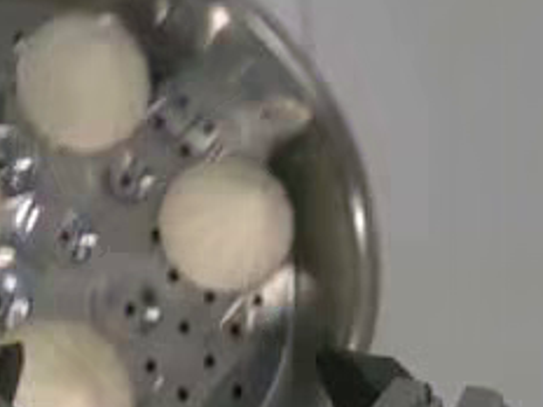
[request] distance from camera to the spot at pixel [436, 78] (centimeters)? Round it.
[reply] 56cm
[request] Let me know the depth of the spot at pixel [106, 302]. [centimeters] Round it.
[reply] 40cm
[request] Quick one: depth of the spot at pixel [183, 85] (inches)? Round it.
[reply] 18in
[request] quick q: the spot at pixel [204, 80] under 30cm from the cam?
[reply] No
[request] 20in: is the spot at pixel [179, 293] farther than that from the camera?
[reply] No
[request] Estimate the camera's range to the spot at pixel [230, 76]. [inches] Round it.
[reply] 18in
